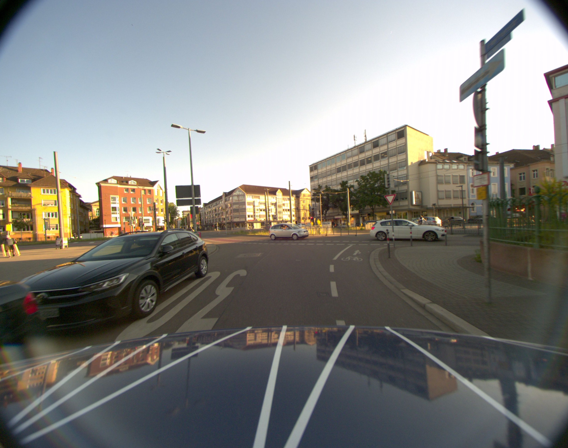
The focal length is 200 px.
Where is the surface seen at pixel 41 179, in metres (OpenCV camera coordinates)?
(-69.74, -13.49, 57.01)

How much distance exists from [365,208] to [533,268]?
3967 cm

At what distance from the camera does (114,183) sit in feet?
207

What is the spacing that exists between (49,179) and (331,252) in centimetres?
8343

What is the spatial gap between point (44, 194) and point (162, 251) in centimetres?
7854

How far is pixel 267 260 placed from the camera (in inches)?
343

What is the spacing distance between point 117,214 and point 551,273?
83810mm

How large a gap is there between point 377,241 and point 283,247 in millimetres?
6751

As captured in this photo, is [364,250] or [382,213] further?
[382,213]

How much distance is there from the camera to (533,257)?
12.9ft

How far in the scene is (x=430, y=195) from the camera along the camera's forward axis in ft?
131

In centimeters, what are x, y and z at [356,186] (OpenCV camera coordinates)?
(1751, -980, 4900)

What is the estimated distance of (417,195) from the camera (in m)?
39.4

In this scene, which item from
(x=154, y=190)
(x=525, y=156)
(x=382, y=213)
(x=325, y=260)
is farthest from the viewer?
(x=154, y=190)

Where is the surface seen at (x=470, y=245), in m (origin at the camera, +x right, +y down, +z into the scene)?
(9.85, 1.00, 10.60)

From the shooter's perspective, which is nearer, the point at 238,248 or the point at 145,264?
the point at 145,264

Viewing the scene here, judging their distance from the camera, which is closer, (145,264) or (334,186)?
(145,264)

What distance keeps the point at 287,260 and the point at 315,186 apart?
182ft

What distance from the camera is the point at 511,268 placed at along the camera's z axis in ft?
14.1

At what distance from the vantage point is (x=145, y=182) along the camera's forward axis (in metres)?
70.6

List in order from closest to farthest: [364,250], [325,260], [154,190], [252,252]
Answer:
1. [325,260]
2. [364,250]
3. [252,252]
4. [154,190]

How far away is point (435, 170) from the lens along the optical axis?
39964 mm

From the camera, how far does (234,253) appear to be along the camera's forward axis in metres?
11.9
